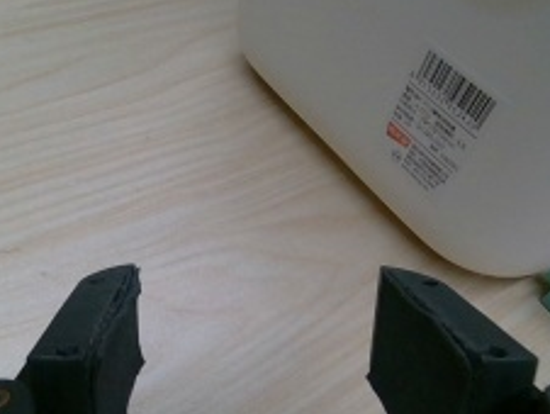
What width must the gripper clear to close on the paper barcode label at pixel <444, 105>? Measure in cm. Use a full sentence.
The width of the paper barcode label at pixel <444, 105> is 2.6 cm.
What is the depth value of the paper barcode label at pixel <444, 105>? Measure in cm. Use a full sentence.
From where the picture was taken, the paper barcode label at pixel <444, 105> is about 14.6 cm away.
